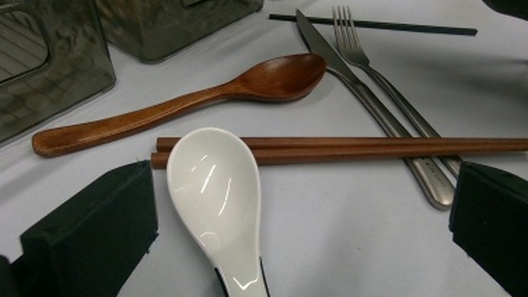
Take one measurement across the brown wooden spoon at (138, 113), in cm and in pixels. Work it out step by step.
Actual size ≈ 17.8 cm
Opposite edges: (32, 139), (324, 69)
Apparent size = sqrt((324 - 32)^2 + (139 - 69)^2) = 300 px
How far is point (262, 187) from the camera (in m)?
0.16
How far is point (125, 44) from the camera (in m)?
0.22
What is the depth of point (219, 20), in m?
0.26
